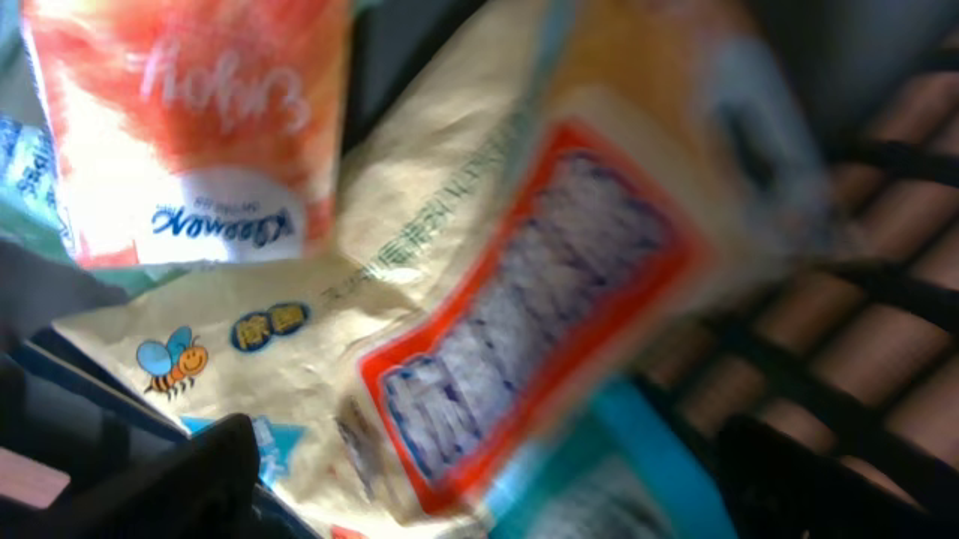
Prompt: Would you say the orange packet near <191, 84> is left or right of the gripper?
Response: left

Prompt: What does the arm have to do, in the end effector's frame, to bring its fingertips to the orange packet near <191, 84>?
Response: Left: 7.5cm, up: 6.1cm and forward: 6.2cm.

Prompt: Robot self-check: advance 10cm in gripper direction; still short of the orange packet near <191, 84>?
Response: No.

